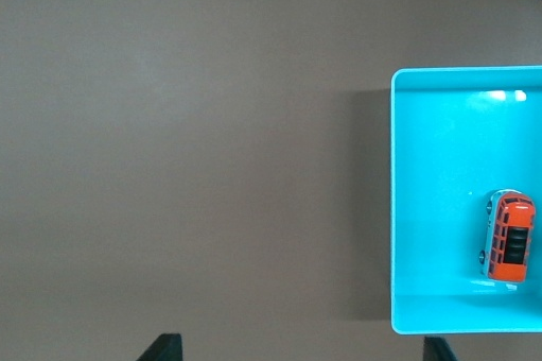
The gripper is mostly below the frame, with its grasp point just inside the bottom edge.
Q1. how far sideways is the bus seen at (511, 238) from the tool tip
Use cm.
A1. 24.9 centimeters right

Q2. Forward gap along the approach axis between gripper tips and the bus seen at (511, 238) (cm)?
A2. 36.9 centimeters

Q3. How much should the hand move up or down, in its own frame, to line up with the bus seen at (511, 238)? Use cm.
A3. 3.9 centimeters down

